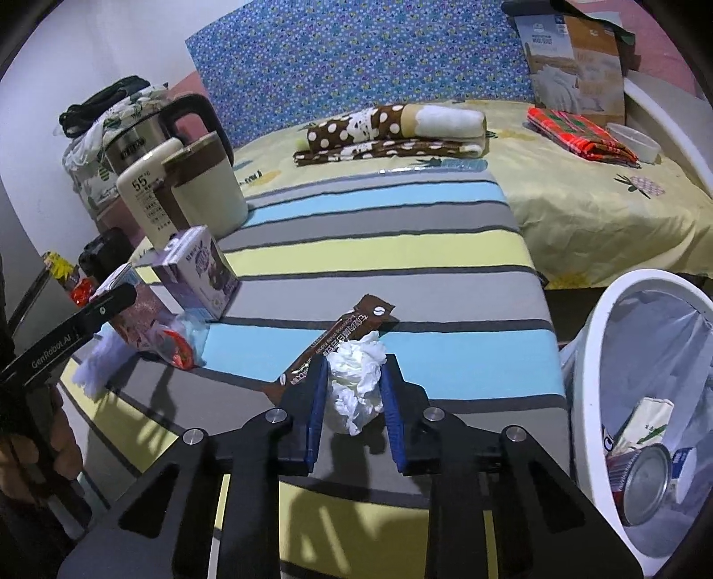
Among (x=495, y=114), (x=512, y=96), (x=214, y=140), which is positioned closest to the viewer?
(x=214, y=140)

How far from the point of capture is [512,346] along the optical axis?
0.454 feet

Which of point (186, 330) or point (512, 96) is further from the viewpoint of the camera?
point (512, 96)

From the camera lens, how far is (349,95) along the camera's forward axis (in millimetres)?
1056

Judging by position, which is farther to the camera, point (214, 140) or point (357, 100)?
point (357, 100)

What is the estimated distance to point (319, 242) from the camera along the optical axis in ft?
0.862

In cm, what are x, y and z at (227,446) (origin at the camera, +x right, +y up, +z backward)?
(-3.5, -4.4, -6.5)

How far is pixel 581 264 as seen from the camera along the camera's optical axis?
1.256 ft

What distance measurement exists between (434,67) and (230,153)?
1.131m

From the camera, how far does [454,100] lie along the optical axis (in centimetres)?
96.9

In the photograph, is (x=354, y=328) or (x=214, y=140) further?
(x=214, y=140)

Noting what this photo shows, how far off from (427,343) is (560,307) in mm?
486

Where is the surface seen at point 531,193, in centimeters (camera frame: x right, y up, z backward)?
(31.2, 17.4, -36.9)

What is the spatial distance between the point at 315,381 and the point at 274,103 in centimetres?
148.2

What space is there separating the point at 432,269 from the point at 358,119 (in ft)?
1.896

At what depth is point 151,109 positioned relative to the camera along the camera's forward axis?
0.738 m

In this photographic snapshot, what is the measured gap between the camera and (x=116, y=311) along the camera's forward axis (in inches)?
5.82

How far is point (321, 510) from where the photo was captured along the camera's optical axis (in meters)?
0.103

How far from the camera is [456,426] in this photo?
0.233 feet

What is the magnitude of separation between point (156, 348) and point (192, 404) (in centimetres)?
6.5

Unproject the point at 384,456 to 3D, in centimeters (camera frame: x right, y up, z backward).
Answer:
(1.8, -7.9, -11.8)

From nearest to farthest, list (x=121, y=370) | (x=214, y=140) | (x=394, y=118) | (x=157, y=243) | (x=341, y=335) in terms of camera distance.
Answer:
1. (x=341, y=335)
2. (x=121, y=370)
3. (x=214, y=140)
4. (x=157, y=243)
5. (x=394, y=118)
